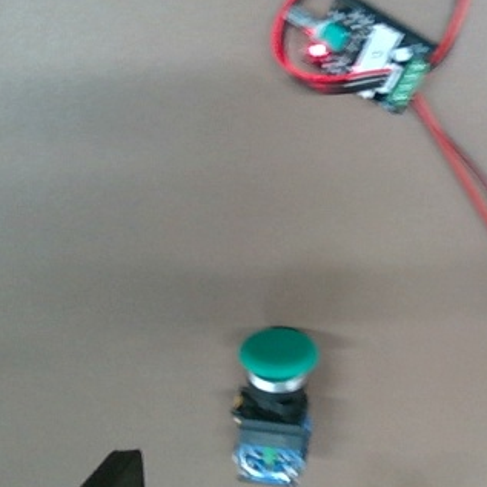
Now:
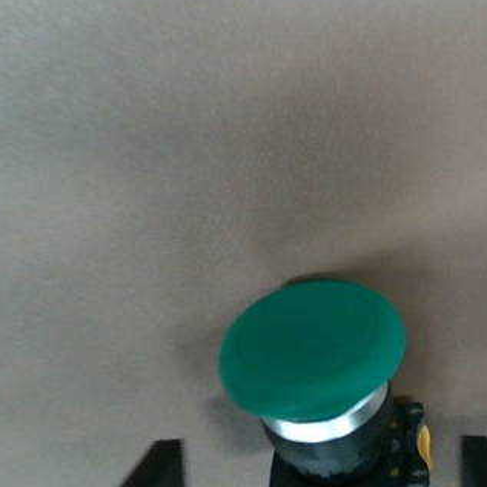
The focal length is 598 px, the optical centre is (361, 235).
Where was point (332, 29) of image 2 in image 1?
[459, 445]
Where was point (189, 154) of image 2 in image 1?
[391, 462]
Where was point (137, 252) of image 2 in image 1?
[351, 485]
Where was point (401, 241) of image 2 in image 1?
out of view
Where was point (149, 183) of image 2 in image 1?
[371, 466]
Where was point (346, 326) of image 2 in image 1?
out of view
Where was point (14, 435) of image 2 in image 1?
out of view
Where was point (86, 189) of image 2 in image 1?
[347, 460]
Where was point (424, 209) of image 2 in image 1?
out of view
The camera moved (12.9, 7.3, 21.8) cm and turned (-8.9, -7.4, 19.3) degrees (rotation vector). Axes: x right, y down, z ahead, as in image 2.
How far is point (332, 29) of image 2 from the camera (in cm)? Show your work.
In image 1: (459, 445)
Lens distortion: small
Corrected for the turn = (459, 445) rotated by (8.9, 7.4, -19.3) degrees = (583, 296)
Shift in y = 296 − 29 = 267 px
Pixels from centre = 296 − 235 = 61 px
Depth = (focal length × move down − pixels from centre × move ahead) ÷ shift = (598 × 7.3 − 61 × 21.8) ÷ 267 = (4365.4 − 1329.8) ÷ 267 = 3035.6 ÷ 267 = 11.4 cm
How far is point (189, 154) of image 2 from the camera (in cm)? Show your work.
In image 1: (391, 462)
Lens distortion: small
Corrected for the turn = (391, 462) rotated by (8.9, 7.4, -19.3) degrees = (522, 332)
Shift in x = 522 − 189 = 333 px
Pixels from centre = 522 − 361 = 161 px
Depth = (focal length × move right − pixels from centre × move ahead) ÷ shift = (598 × 12.9 − 161 × 21.8) ÷ 333 = (7714.2 − 3509.8) ÷ 333 = 4204.4 ÷ 333 = 12.6 cm
